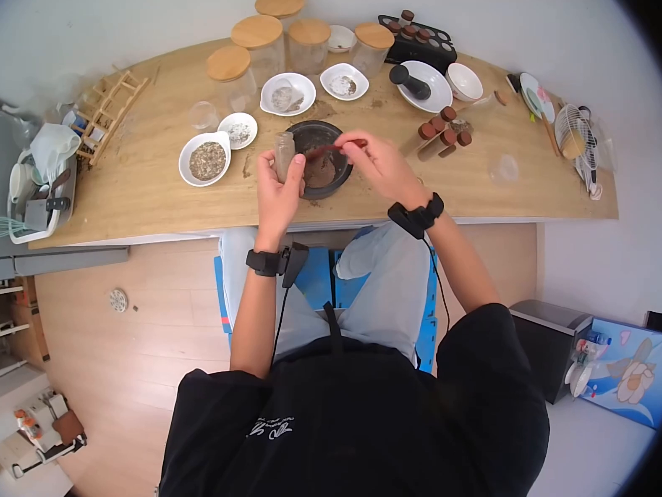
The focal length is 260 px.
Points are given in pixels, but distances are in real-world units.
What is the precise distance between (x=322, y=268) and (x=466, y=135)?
78.7cm

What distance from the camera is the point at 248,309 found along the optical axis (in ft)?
1.176

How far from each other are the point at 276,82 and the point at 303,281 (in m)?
0.785

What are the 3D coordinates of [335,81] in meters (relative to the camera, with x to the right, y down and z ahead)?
(0.019, -0.388, 0.511)

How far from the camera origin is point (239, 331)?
35.8 centimetres

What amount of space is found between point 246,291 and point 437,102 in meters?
0.597

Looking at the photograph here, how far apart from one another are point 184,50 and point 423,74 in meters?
0.691

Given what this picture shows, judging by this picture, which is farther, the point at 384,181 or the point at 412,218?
the point at 412,218

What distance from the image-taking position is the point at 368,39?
1.311 feet

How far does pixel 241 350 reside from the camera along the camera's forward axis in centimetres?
35.1

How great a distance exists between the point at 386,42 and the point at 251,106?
0.328 m

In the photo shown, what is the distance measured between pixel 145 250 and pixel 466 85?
160.8 cm

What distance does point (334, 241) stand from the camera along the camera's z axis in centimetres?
137.4

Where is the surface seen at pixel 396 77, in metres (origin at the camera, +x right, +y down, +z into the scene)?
(0.152, -0.368, 0.459)

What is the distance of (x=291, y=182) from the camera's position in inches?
13.48

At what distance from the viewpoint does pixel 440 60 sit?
0.494m

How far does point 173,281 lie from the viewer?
1.215 m

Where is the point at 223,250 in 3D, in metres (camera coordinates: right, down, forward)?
(-0.257, 0.005, 0.584)

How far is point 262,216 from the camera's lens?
35.2 cm

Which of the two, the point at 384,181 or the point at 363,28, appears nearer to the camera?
the point at 384,181
